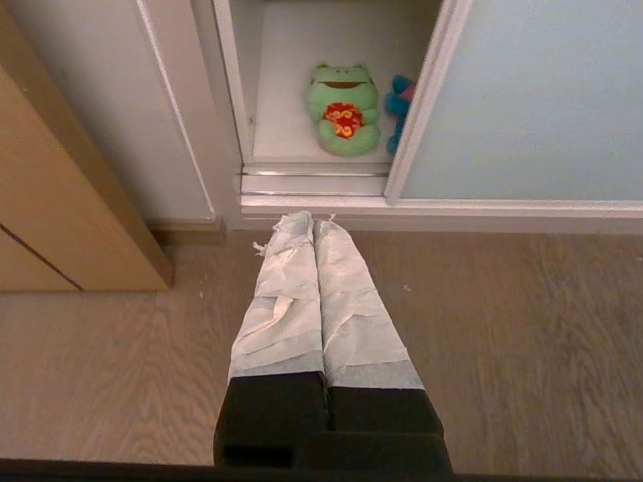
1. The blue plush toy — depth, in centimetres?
77.2
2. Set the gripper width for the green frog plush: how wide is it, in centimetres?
12.2
